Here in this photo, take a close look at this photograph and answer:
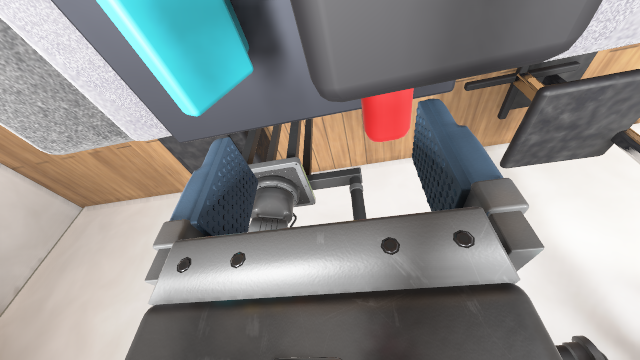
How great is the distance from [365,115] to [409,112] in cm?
5.2

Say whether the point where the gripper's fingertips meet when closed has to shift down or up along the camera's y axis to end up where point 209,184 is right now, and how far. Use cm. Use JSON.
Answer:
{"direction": "down", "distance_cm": 2.0}

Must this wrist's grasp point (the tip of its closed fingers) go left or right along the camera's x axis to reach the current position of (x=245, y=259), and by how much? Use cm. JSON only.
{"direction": "left", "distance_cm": 2.4}

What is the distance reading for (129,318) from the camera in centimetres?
149.8

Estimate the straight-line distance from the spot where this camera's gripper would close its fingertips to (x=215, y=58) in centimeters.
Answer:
24.7

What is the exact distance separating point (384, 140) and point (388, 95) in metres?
0.067

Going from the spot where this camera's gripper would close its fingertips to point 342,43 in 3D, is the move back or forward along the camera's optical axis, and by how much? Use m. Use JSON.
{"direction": "back", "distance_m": 0.051}

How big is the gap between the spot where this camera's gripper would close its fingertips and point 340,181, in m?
0.531

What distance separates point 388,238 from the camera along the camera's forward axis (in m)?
0.062

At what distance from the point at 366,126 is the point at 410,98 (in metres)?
0.061

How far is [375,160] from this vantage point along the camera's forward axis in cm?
185.0

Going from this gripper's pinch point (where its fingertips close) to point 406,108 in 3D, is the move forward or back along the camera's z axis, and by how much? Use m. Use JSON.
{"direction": "forward", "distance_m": 0.142}

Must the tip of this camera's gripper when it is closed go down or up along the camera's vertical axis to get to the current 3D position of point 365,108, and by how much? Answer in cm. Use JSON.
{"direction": "up", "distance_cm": 6.8}

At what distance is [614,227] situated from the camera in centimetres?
122.4

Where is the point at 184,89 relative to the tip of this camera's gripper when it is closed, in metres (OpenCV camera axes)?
(-0.159, -0.086, 0.139)

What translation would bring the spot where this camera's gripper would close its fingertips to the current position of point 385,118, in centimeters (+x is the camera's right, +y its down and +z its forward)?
(7.6, -5.6, 15.0)

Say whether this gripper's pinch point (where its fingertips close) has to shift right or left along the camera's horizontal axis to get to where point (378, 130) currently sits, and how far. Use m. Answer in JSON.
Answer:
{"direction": "right", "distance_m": 0.071}

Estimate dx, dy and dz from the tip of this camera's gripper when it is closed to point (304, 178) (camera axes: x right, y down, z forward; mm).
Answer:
(-43, 14, 484)

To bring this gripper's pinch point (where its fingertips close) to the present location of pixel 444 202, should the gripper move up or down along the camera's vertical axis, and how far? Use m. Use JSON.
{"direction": "down", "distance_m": 0.027}

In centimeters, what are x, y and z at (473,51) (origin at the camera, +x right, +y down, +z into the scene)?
(5.3, -4.4, 8.1)
